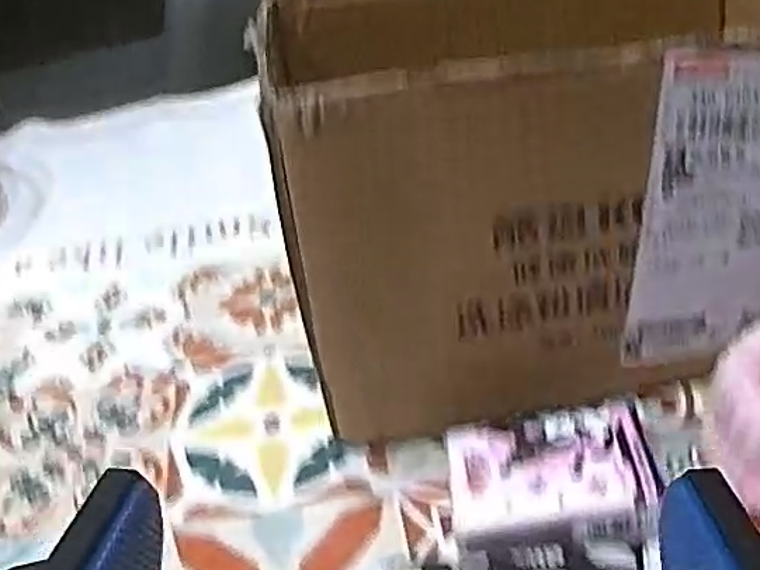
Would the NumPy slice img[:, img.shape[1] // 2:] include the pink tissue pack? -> yes
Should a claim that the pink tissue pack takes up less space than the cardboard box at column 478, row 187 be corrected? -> no
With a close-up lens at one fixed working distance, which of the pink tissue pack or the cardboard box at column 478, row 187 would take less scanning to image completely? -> the pink tissue pack
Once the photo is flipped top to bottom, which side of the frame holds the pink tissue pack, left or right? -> right
